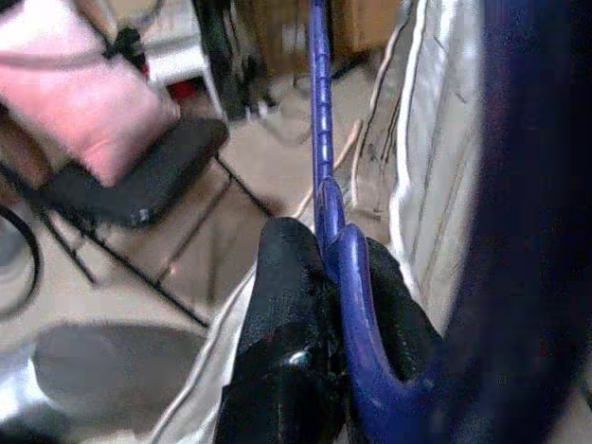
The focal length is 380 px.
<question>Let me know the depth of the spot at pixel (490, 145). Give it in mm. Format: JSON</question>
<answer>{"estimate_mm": 61}</answer>
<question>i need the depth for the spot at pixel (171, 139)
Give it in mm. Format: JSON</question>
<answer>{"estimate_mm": 1004}</answer>
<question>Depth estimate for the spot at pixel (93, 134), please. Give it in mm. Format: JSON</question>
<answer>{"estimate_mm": 892}</answer>
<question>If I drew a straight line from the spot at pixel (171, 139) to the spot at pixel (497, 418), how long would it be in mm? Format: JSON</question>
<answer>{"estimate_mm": 1040}</answer>
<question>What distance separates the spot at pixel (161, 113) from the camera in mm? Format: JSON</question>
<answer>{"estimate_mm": 1010}</answer>
